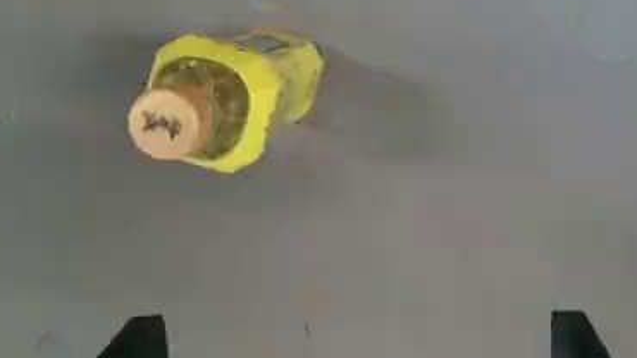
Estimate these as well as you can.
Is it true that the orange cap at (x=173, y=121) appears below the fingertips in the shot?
no
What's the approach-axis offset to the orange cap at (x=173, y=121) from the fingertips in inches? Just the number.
4.5
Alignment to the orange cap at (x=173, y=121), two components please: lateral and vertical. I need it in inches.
left 3.3, up 1.1
